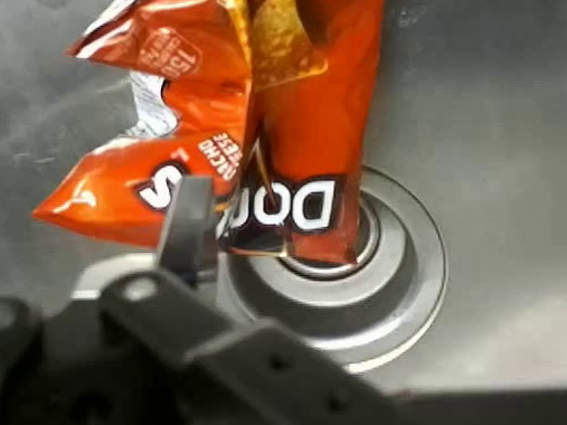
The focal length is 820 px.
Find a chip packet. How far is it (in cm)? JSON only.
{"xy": [236, 31], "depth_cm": 27.8}
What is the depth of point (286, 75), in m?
0.298
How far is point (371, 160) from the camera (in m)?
0.357
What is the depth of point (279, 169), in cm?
30.9
